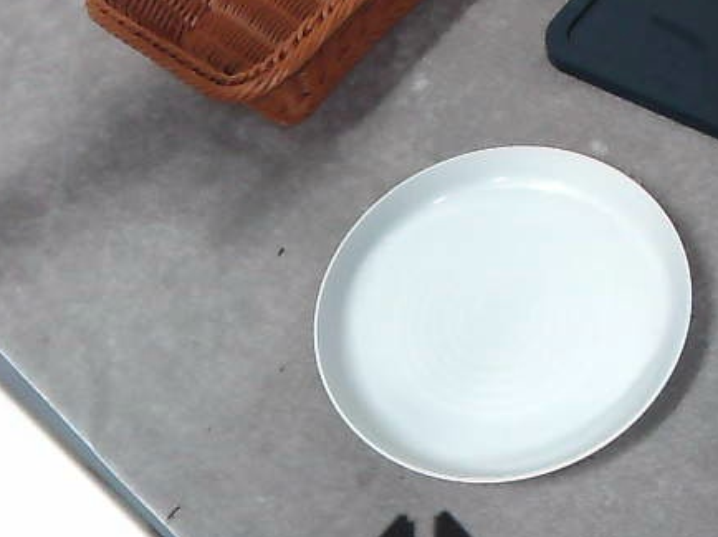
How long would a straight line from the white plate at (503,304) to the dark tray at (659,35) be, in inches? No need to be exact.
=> Around 7 in
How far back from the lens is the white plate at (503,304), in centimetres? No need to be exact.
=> Around 38 cm
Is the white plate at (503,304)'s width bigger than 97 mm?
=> Yes
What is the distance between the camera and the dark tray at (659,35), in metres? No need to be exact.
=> Around 0.42 m
